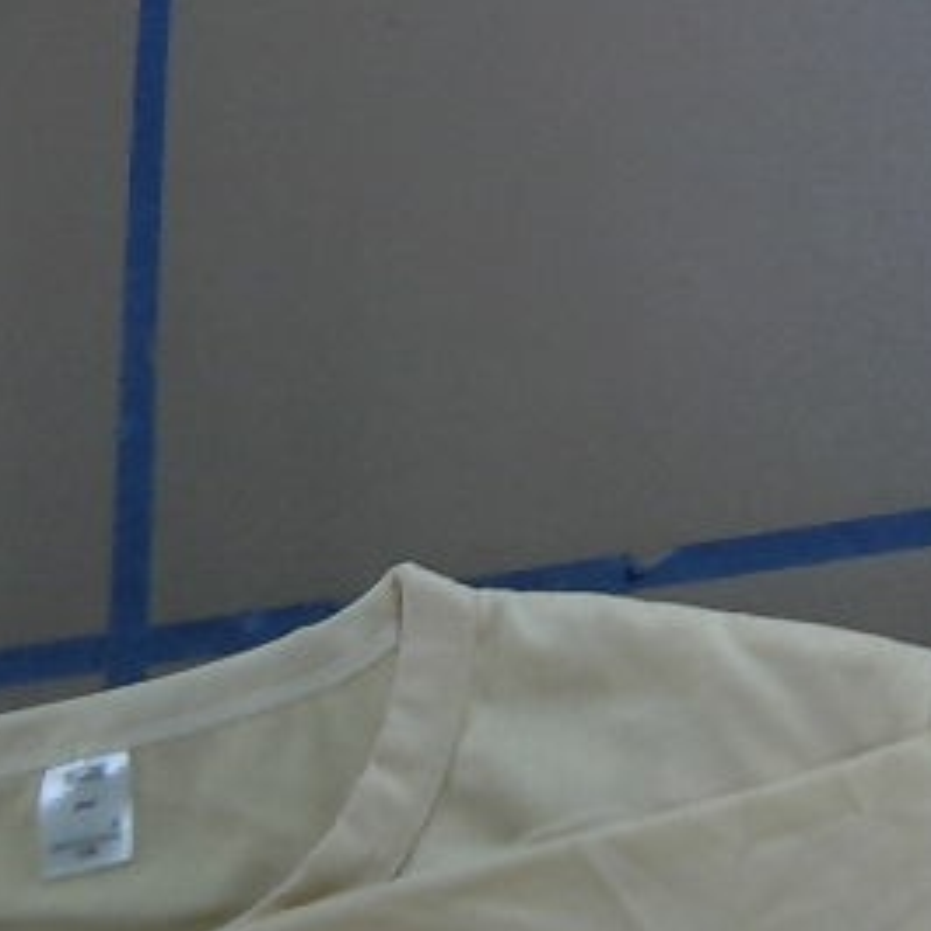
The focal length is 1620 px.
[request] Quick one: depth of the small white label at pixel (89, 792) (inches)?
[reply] Approx. 15.0 inches
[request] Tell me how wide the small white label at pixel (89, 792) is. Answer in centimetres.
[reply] Approx. 2.2 centimetres
